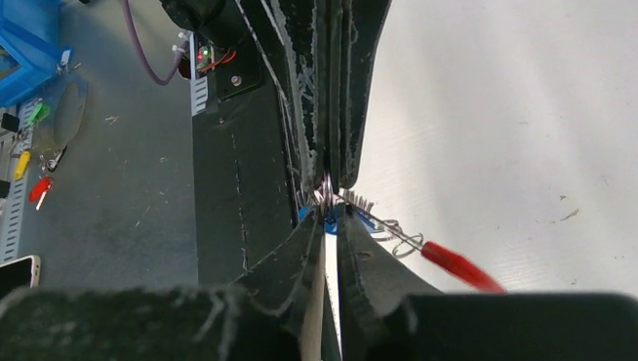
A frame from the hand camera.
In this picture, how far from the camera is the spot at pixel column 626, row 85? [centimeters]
About 36.0 centimeters.
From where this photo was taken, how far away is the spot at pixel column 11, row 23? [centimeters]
About 68.6 centimeters.
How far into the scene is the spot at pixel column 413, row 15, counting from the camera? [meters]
About 0.475 meters.
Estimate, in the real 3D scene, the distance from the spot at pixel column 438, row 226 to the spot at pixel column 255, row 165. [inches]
About 9.0 inches.
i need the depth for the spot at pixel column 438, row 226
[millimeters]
About 396 millimeters.
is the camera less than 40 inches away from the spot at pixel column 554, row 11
Yes.
